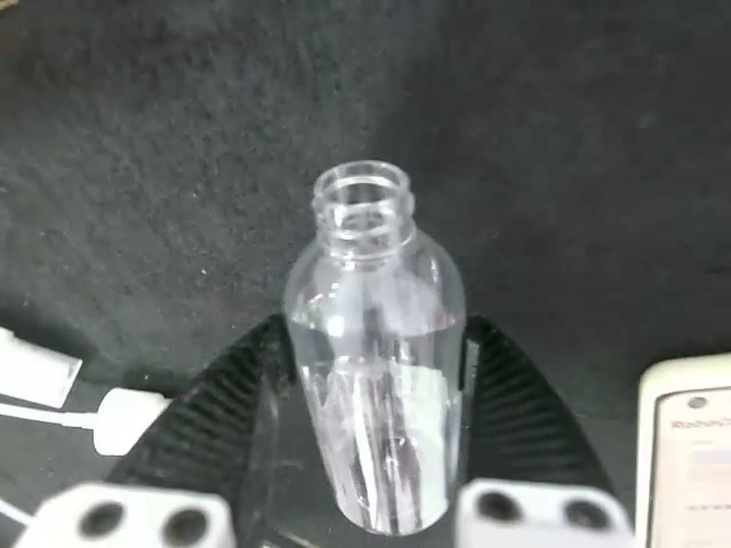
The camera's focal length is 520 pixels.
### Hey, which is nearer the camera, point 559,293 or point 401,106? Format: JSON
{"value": "point 401,106"}

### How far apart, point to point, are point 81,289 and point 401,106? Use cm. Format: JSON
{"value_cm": 11.9}

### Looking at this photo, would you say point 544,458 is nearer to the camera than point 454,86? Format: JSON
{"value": true}

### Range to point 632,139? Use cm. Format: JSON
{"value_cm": 11.6}

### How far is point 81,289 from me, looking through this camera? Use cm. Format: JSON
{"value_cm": 16.8}

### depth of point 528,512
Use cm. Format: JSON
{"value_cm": 7.5}

